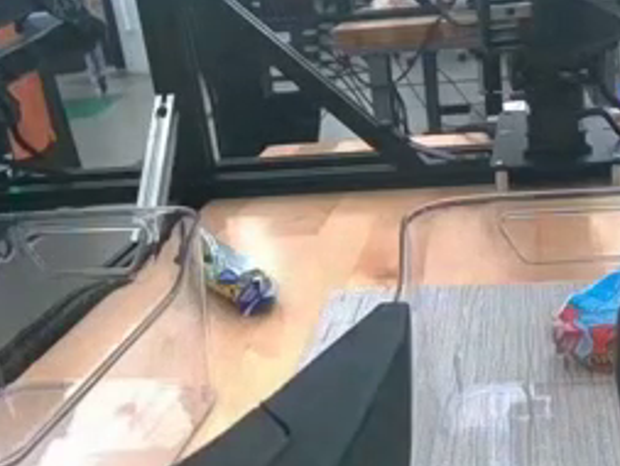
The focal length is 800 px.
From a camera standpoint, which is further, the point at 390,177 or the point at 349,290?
the point at 390,177

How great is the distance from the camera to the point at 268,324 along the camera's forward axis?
1.779 feet

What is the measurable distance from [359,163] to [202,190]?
158 mm

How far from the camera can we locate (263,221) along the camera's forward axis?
2.435 ft

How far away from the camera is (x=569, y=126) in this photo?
0.687 meters

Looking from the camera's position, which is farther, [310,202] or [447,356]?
[310,202]

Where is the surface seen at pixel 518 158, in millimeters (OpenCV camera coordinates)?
(191, -69, 706)

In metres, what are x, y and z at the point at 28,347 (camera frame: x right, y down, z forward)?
(-0.183, 0.075, 0.569)

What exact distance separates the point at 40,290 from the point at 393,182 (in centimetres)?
32.7

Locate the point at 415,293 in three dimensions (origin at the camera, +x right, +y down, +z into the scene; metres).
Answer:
(0.075, 0.042, 0.551)

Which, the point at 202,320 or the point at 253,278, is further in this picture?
the point at 253,278

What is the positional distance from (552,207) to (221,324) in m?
0.299

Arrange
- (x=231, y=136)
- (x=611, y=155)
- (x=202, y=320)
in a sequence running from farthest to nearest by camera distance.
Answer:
(x=231, y=136) → (x=611, y=155) → (x=202, y=320)

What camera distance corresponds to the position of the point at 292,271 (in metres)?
0.623

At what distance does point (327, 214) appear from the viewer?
73.0 cm

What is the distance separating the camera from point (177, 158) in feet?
2.652

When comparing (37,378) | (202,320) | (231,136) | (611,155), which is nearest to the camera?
(202,320)

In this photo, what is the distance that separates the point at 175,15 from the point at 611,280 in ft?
1.577

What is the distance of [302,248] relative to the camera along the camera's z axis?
2.175ft

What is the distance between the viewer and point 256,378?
478mm

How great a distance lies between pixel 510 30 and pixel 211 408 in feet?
1.087

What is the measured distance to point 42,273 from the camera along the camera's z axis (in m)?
0.615

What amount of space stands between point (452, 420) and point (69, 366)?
0.261 m
